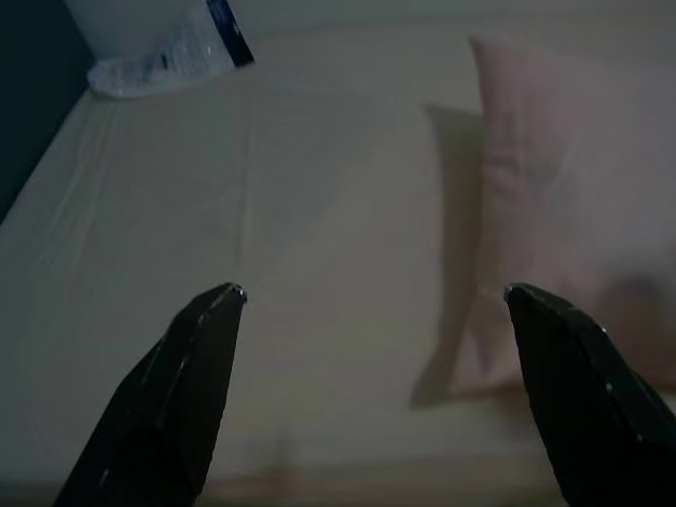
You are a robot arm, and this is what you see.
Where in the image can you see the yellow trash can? I'd need a view that shows the yellow trash can, and this one doesn't.
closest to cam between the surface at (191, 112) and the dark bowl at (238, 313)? The camera can't see the dark bowl from here.
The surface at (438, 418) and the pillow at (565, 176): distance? 9.2 inches
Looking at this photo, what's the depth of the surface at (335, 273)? 19.9 inches
